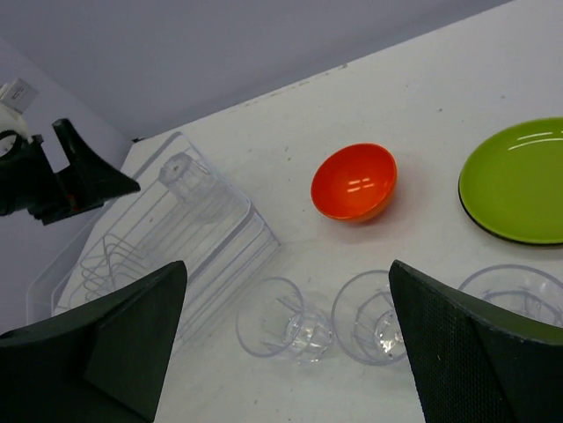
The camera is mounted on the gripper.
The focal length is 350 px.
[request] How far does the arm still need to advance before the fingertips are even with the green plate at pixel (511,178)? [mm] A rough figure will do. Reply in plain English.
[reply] In the pointing direction, the distance still to close between the jaws and the green plate is 189 millimetres.
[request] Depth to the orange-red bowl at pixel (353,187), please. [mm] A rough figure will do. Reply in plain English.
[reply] Measured from the camera, the orange-red bowl is 463 millimetres away.
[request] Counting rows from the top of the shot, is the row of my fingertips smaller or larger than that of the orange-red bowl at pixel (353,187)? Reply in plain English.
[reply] The row number is larger for the fingertips.
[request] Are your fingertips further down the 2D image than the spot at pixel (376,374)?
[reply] No.
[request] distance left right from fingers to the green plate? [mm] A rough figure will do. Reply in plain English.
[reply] The lateral move that lines the hand up with the green plate is 243 millimetres to the right.
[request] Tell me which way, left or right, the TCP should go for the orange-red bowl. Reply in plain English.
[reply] From the hand's current position, the orange-red bowl is to the right.
